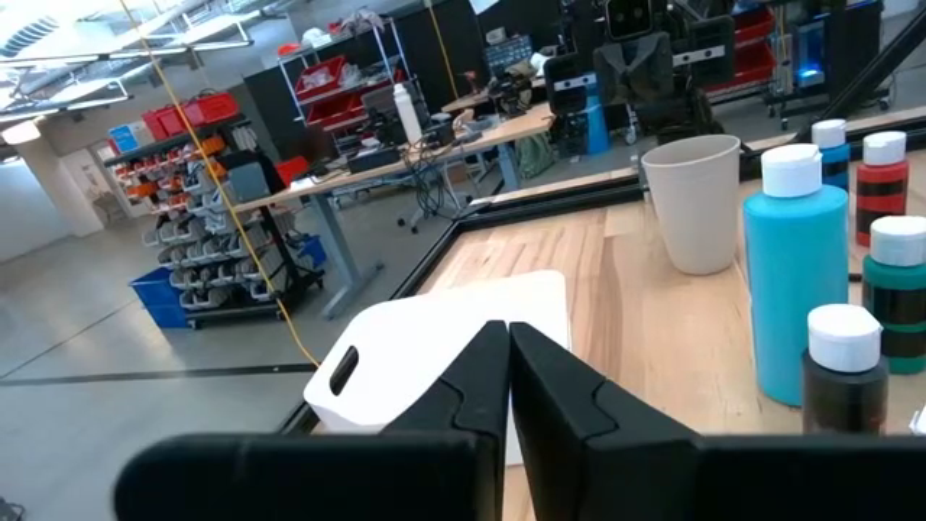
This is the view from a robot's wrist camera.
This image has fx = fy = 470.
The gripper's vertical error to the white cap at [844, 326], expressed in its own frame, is 4.2 centimetres down.
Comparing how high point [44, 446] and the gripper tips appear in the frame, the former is lower.
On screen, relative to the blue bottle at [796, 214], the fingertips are lower.
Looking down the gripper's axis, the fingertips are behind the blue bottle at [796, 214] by 14.2 centimetres.
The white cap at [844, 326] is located 18.8 centimetres from the end effector's fingertips.
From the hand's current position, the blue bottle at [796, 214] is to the right.
